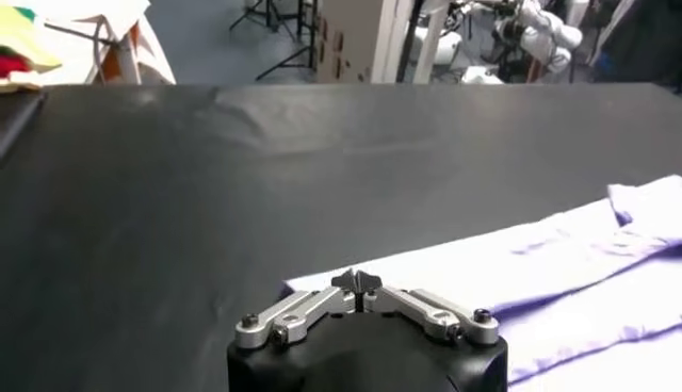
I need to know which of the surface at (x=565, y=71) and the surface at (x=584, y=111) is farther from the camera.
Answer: The surface at (x=565, y=71).
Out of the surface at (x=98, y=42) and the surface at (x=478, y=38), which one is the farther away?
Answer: The surface at (x=478, y=38).
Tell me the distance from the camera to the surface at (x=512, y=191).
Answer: Approximately 0.425 m.
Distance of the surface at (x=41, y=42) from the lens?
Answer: Approximately 0.493 m.
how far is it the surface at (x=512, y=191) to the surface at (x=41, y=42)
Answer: Approximately 0.673 m.
